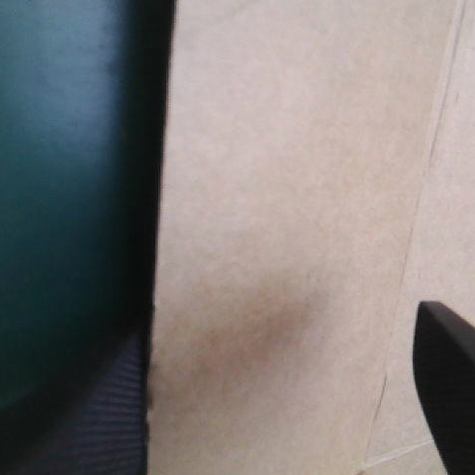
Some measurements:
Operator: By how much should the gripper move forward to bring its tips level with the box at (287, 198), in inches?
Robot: 0.5 in
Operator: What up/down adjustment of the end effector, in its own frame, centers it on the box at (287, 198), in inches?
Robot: Up: 1.3 in
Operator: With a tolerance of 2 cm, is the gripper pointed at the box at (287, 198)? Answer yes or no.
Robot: No
